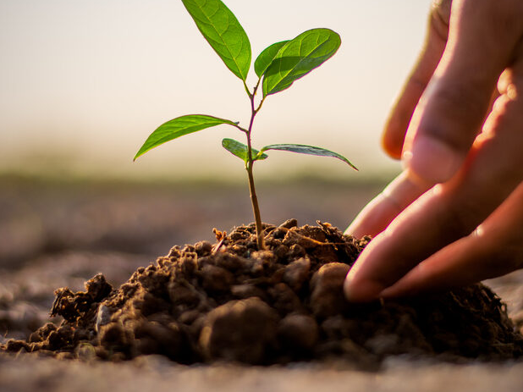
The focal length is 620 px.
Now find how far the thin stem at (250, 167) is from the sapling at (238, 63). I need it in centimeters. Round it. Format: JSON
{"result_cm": 4}
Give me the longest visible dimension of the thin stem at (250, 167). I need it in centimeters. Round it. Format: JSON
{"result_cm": 6}
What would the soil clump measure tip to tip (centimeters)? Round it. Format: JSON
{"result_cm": 17}
